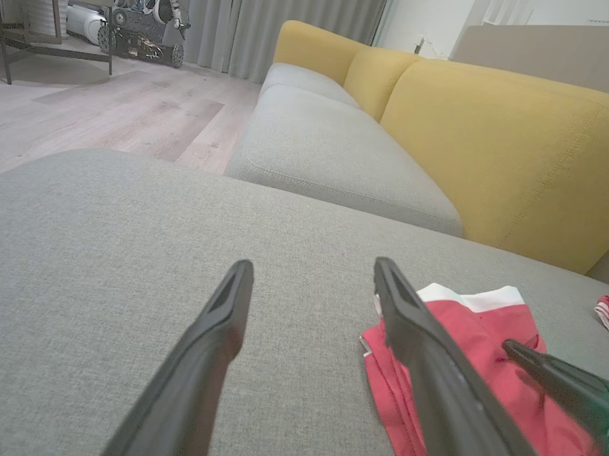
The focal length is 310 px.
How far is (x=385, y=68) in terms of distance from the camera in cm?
168.2

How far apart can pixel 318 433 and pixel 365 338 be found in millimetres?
73

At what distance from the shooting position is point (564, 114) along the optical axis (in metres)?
0.61

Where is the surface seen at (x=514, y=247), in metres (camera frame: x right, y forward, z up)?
(0.477, 0.683, -0.045)

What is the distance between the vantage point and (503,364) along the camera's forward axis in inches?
8.67

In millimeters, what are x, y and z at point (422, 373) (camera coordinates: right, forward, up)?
(27, 69, -34)

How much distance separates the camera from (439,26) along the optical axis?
1.88m

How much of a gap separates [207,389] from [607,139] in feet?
2.63

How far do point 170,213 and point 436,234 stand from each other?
388mm

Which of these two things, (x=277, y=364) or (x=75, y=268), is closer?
(x=277, y=364)

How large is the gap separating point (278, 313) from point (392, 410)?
10.8 centimetres

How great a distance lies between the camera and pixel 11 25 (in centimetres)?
226.6

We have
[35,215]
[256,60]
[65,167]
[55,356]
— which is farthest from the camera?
[256,60]

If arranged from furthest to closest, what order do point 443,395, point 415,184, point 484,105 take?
1. point 484,105
2. point 415,184
3. point 443,395

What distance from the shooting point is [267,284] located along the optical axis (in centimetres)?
27.4

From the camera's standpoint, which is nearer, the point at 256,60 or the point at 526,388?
the point at 526,388

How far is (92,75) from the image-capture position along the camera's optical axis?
6.436 feet

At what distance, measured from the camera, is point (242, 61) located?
339.0cm

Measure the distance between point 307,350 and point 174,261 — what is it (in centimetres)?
13.6

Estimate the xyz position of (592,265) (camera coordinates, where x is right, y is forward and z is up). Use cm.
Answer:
(70.6, 71.8, -9.0)

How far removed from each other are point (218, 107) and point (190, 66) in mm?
1418

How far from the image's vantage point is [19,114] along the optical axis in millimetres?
1239

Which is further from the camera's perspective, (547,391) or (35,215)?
(35,215)
